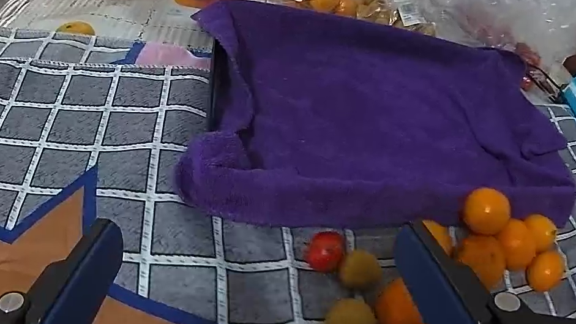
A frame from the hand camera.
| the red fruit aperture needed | 22 millimeters |
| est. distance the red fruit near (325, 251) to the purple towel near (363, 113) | 146 millimeters |
